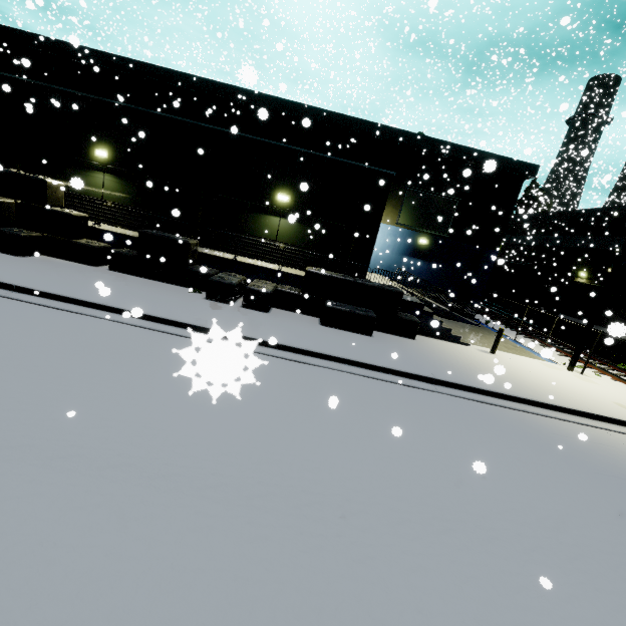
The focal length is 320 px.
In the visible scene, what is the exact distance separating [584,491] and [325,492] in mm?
5269

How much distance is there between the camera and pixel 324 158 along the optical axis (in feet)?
45.8

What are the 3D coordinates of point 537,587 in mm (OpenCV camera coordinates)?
(2735, 3345, 3899)

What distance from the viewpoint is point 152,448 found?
4634 millimetres

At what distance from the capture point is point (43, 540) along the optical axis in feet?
10.5

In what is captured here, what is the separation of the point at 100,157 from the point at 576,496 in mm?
19244

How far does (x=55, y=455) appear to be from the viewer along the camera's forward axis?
4159 mm

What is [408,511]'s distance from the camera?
15.1 ft

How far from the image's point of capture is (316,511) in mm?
4243

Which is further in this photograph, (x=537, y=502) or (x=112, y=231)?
(x=112, y=231)

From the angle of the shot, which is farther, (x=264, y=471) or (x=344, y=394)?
(x=344, y=394)

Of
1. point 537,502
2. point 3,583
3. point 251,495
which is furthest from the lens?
point 537,502

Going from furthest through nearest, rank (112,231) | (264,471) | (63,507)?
1. (112,231)
2. (264,471)
3. (63,507)

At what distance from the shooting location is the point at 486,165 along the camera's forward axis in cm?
478

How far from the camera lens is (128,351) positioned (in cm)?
725

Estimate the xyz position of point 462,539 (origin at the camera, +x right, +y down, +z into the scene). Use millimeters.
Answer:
(2036, 3068, 4346)

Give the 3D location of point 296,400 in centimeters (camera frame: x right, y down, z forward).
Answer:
(-35, 187, 685)

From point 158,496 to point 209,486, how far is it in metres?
0.61

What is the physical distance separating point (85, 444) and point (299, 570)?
3272 mm

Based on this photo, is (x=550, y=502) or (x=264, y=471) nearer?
(x=264, y=471)

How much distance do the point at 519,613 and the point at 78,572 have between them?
4573 millimetres

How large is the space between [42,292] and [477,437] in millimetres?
11676

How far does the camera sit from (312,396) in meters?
7.18
